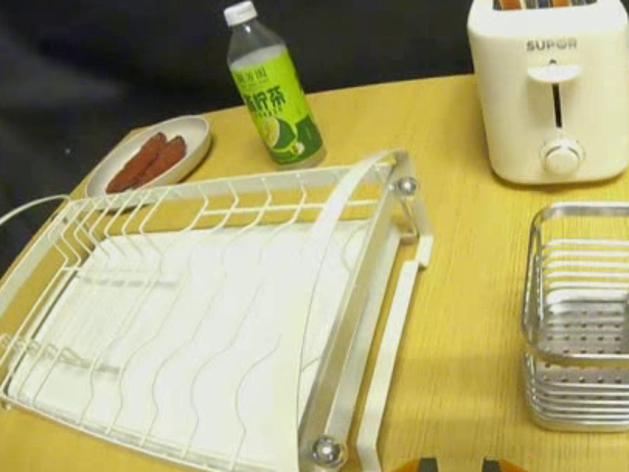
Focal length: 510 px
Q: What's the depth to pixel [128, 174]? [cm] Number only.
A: 66.7
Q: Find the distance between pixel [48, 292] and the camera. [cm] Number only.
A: 55.1
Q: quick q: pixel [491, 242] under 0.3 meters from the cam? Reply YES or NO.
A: NO.
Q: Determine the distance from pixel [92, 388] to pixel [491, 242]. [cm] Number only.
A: 36.4
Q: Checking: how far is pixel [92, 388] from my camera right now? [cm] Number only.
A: 39.8
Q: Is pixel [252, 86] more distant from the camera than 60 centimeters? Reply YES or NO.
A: NO.
